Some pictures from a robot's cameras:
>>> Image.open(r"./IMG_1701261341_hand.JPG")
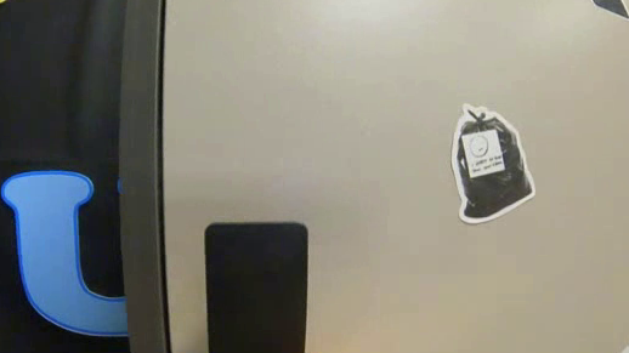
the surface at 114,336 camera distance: 495 millimeters.
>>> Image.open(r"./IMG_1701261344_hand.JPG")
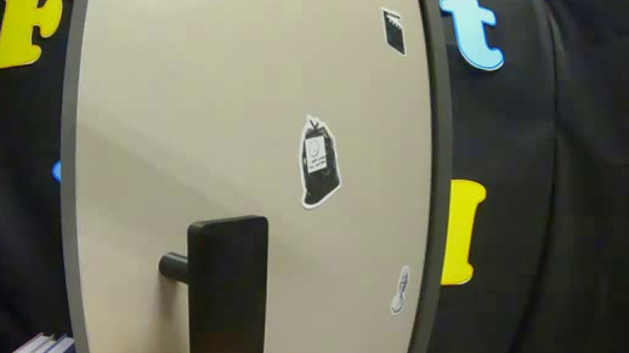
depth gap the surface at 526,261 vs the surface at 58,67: 158 millimeters.
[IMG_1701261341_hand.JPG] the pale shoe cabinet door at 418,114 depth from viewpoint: 155 millimeters.
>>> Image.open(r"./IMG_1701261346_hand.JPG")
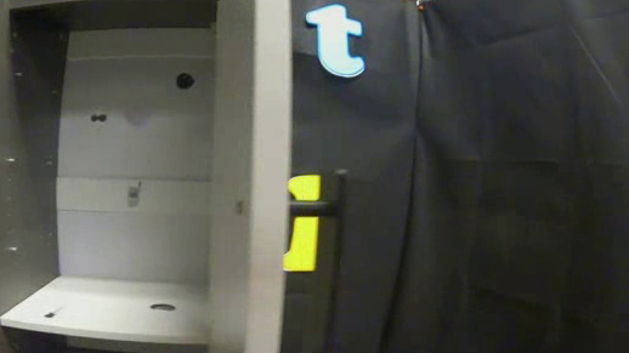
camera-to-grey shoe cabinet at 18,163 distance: 501 millimeters.
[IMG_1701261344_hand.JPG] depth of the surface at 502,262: 951 millimeters.
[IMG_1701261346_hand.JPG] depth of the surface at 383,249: 1137 millimeters.
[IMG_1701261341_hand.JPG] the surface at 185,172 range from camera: 142 millimeters.
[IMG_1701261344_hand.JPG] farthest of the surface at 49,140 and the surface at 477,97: The surface at 477,97.
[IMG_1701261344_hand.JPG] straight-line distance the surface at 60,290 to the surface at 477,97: 1159 millimeters.
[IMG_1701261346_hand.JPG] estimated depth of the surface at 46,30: 558 millimeters.
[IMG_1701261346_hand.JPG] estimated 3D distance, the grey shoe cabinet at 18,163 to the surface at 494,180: 1068 millimeters.
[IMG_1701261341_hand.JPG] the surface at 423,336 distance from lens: 157 millimeters.
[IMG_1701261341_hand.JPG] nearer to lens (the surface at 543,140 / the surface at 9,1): The surface at 543,140.
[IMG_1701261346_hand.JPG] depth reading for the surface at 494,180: 995 millimeters.
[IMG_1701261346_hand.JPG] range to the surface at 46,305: 492 millimeters.
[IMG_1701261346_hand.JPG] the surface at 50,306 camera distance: 488 millimeters.
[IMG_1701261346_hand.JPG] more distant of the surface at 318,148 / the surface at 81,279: The surface at 318,148.
